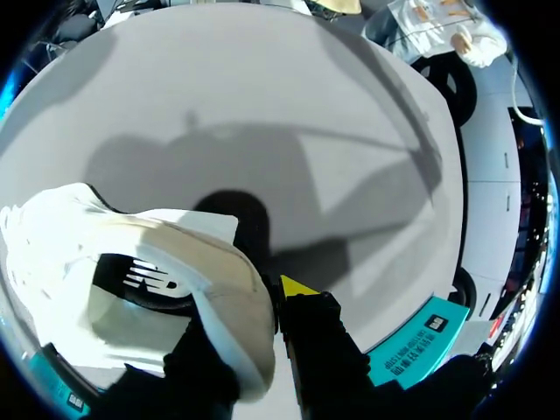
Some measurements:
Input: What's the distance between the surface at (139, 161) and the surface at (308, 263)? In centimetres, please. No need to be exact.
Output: 19
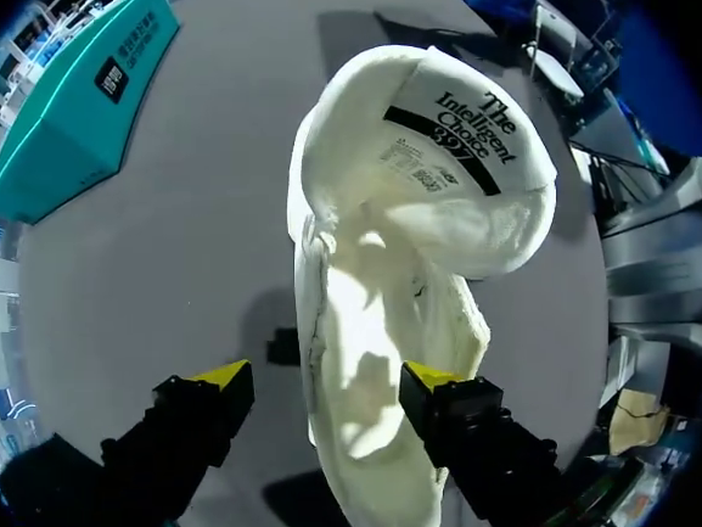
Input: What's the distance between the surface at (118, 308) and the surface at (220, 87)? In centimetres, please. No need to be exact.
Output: 27
